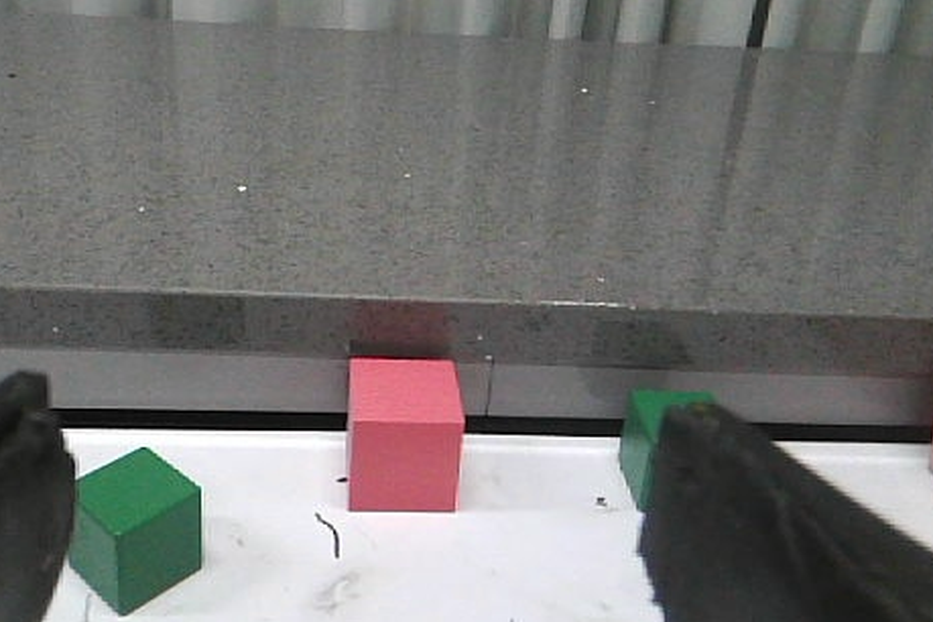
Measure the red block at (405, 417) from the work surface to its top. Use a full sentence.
The red block at (405, 417) rises 6.0 cm from the work surface.
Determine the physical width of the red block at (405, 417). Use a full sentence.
A grasp on the red block at (405, 417) requires a jaw opening of about 6.0 cm.
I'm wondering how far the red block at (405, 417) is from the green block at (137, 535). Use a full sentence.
The straight-line distance between the green block at (137, 535) and the red block at (405, 417) is 14.6 cm.
